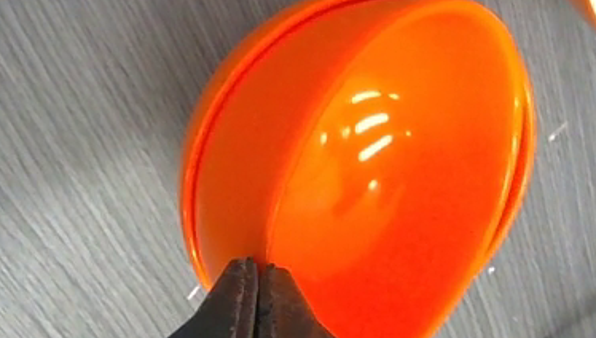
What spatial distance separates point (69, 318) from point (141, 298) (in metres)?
0.026

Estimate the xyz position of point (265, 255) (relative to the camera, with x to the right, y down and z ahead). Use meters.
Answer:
(-0.007, 0.017, 0.137)

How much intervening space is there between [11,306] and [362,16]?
0.155 meters

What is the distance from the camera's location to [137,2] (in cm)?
20.8

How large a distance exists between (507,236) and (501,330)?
5.2 cm

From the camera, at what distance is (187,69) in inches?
8.75

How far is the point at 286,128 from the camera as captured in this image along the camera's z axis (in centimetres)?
13.9

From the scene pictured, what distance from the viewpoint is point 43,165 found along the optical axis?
215 millimetres

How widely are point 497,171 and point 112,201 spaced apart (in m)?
0.124

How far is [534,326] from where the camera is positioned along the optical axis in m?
0.338

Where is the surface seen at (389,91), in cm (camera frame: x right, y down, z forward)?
(2.5, -2.2, 19.7)

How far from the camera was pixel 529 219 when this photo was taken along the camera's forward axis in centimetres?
30.9

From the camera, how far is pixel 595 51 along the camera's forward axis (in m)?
0.287

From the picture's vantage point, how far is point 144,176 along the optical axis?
0.754ft

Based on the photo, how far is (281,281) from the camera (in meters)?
0.125

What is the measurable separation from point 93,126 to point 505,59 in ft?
0.410

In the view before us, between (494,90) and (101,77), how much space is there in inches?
4.60

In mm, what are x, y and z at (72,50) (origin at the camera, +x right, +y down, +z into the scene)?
(-68, -36, 206)
